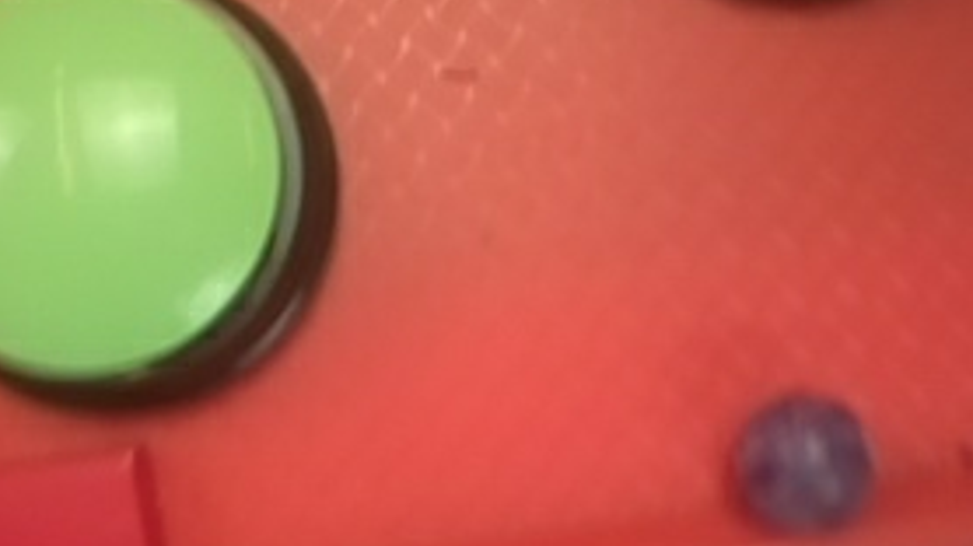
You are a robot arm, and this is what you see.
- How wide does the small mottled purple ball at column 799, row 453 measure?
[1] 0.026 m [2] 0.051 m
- 1
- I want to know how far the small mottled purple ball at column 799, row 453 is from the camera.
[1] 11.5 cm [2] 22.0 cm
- 2
